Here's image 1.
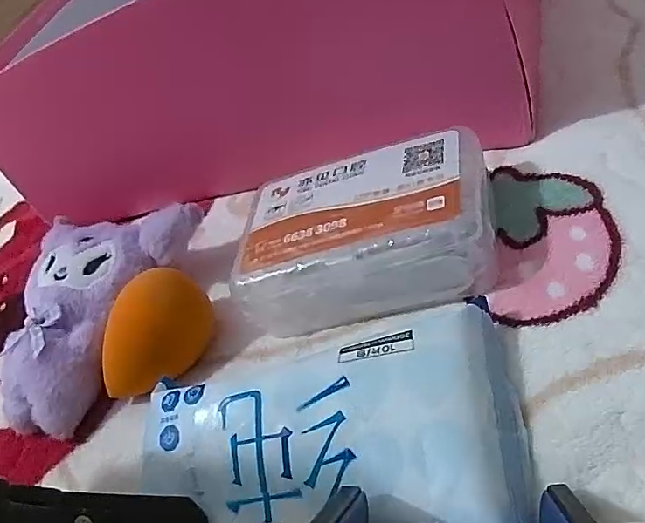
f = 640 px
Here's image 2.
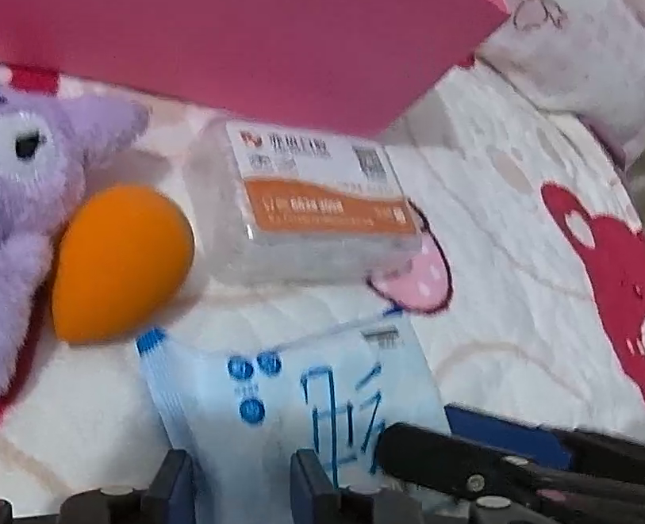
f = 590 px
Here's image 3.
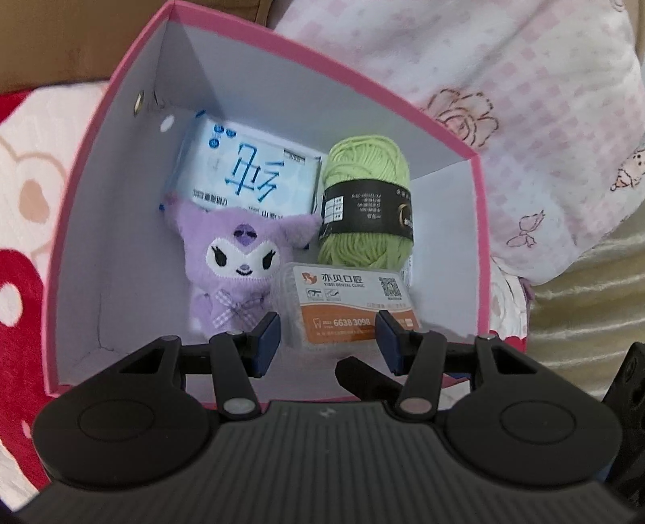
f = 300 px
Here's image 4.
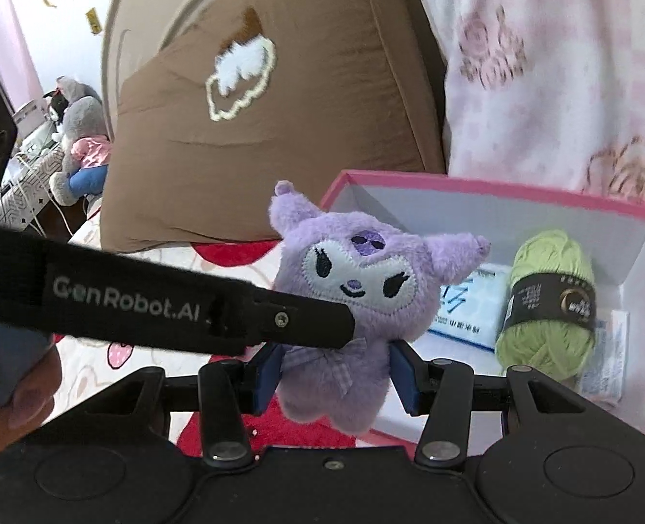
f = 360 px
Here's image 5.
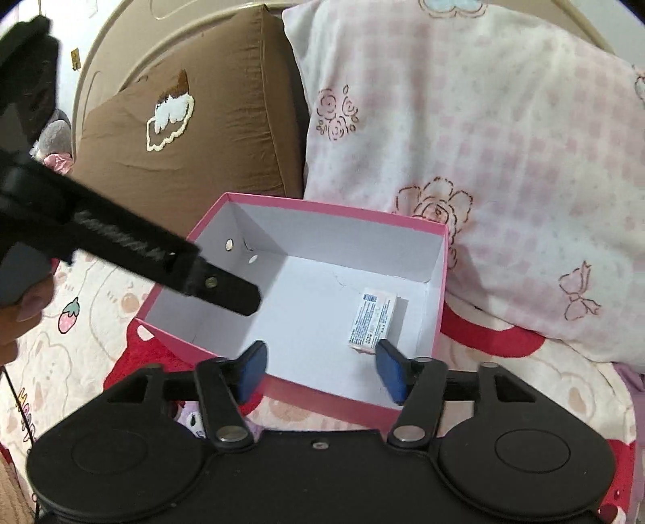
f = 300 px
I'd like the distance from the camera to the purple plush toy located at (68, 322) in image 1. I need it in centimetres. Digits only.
27.5
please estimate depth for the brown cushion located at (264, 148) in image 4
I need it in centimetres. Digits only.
41.7
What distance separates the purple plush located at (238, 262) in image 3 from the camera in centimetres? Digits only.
20.5
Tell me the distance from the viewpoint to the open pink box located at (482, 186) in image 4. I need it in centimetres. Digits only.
27.9
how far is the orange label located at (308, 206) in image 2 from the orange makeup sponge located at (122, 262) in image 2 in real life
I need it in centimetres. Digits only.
8.6
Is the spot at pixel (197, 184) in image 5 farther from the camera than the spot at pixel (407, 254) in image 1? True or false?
True
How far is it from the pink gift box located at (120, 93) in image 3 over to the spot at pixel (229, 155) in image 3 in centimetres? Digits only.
11.4
